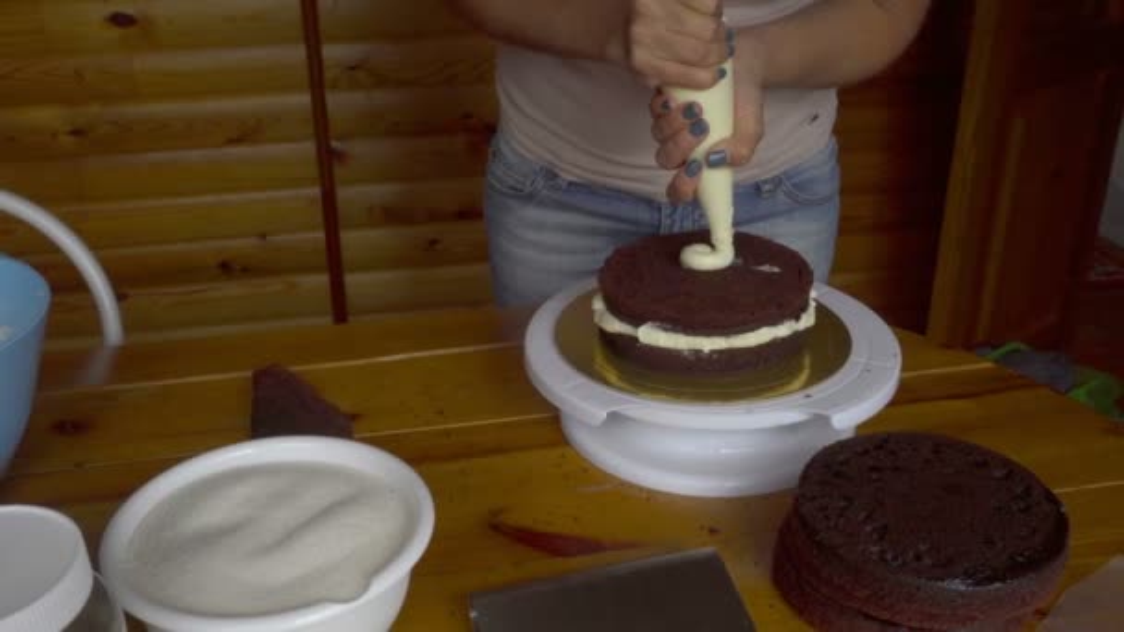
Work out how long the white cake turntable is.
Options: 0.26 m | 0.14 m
0.26 m
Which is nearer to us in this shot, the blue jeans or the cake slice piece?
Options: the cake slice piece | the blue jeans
the cake slice piece
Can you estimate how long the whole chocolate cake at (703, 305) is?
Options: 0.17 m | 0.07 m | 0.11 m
0.17 m
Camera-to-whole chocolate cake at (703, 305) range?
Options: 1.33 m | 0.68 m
1.33 m
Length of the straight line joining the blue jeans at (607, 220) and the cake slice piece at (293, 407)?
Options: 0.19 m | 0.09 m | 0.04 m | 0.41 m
0.41 m
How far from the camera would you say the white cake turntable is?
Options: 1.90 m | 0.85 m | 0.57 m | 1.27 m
1.27 m
